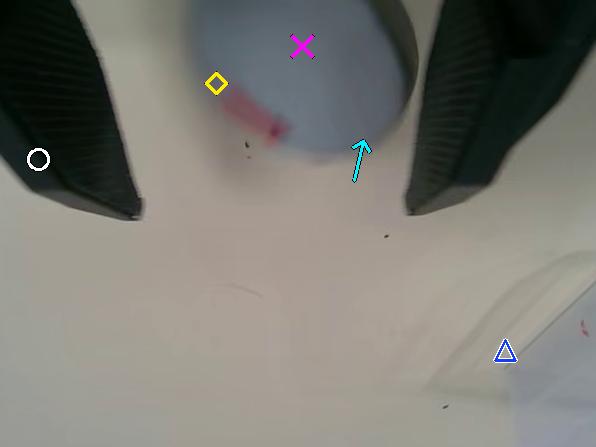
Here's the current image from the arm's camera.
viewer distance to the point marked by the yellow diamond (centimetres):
9.8
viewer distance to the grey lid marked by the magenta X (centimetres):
8.5
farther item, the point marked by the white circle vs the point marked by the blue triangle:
point marked by the blue triangle
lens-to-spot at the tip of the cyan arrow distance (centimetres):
10.1
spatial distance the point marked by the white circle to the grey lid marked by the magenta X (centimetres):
5.0
